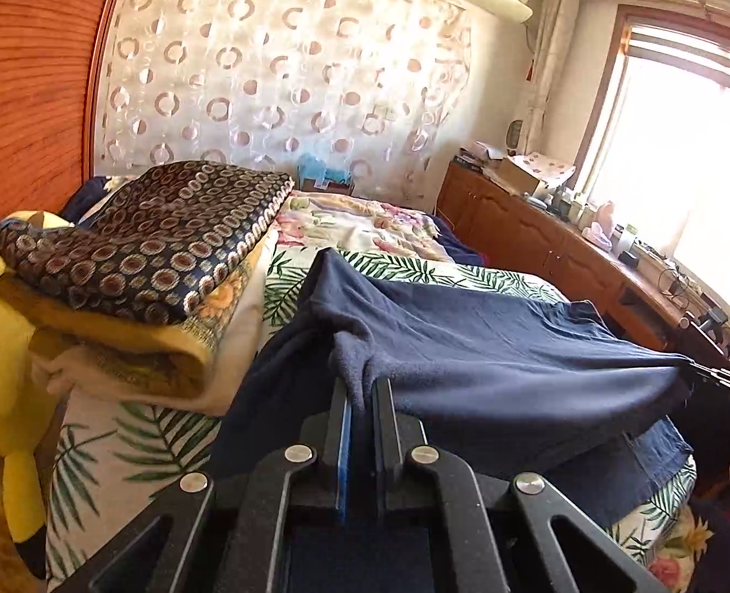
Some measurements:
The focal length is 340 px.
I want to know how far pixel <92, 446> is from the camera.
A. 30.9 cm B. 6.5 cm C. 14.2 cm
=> C.
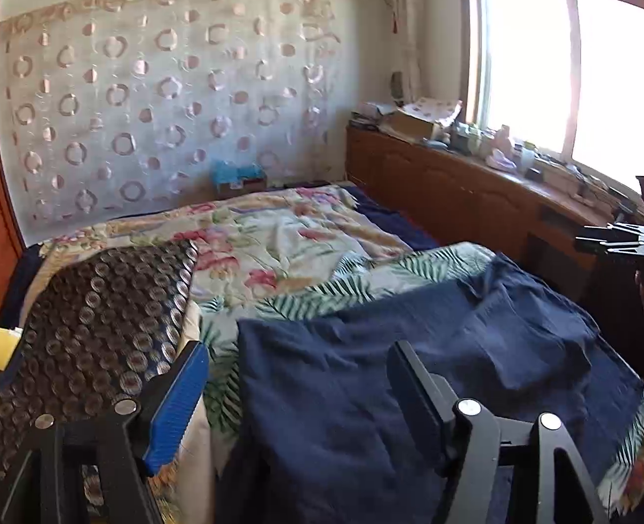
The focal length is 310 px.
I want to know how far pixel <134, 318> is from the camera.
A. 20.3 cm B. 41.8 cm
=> A.
